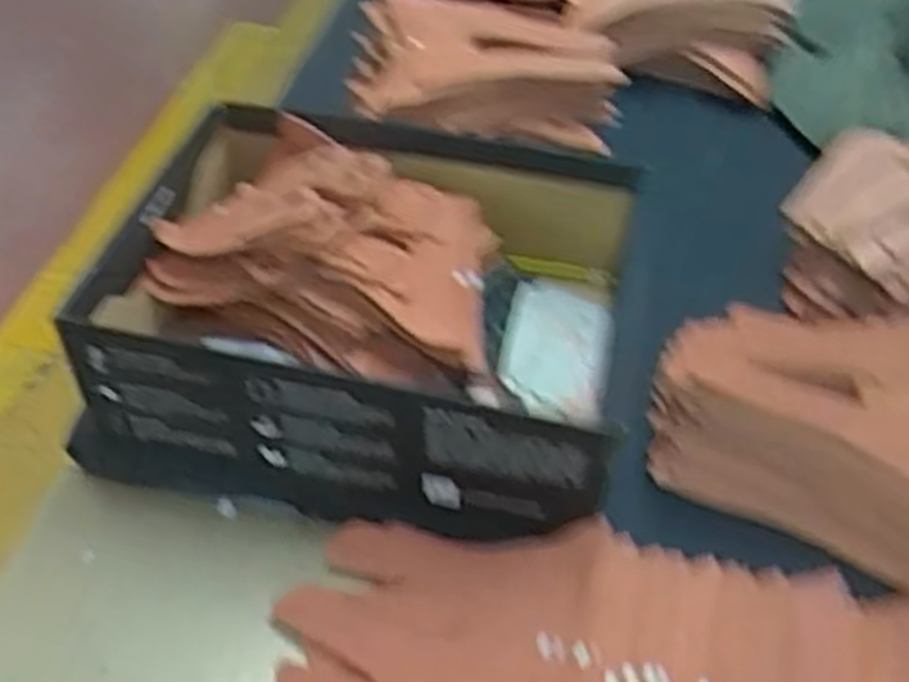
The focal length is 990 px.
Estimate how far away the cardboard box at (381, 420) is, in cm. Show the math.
Edges: (72, 365), (613, 443)
Actual size ≈ 37.8 cm
Size in pixels = √((613 - 72)² + (443 - 365)²) = 547 px
Distance from the camera = focal length × actual size / size in pixels = 990 × 37.8 / 547 = 68.4 cm
